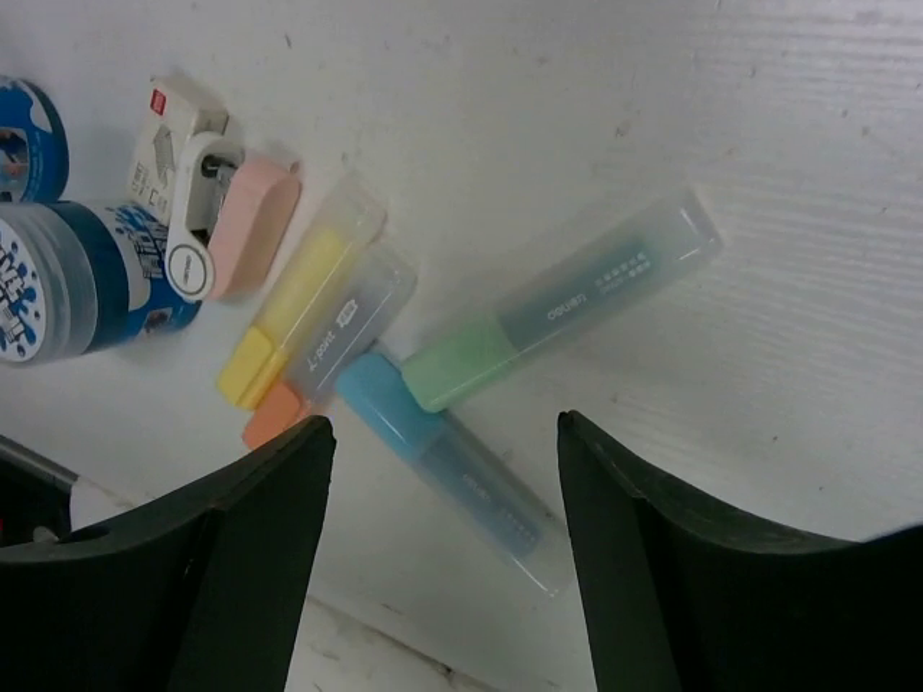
- How much reach is still needed along the approach axis to get level with the orange highlighter near [325, 346]? A rough figure will do.
- Looks like 66 millimetres.
- How far does the TCP still need to travel forward to reach the level of the blue highlighter near [447, 456]? A rough figure will do.
- The blue highlighter near [447, 456]: 27 millimetres.
- does the gripper need to shift left to line up with the orange highlighter near [325, 346]
True or false?
- True
- Need to know: does aligning with the small white dispenser near [186, 216] require a leftward move of the jaws? True or false?
- True
- Do you need to move left to be aligned with the green highlighter near [563, 310]? True or false?
- False
- Would the yellow highlighter near [297, 297] remain out ahead of the end effector after it moves 200 millimetres forward? True or false?
- False
- Suppose you drive the end effector forward by 100 millimetres. Would you still come up short of the green highlighter near [563, 310]? True or false?
- False
